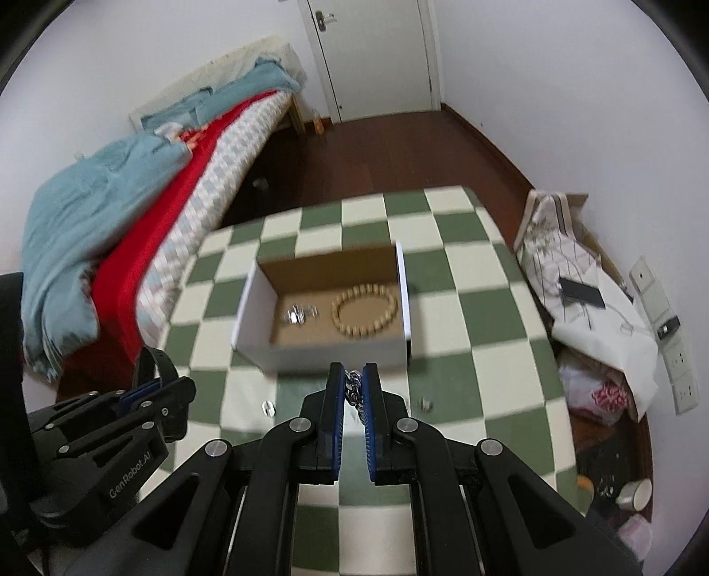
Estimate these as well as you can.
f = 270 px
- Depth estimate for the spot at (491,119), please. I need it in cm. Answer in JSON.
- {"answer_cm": 113.4}
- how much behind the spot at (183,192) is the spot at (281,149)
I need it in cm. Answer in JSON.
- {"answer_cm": 116.9}
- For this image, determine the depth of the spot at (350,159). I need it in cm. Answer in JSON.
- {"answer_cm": 145.4}
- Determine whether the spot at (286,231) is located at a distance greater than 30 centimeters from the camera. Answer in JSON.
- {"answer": true}
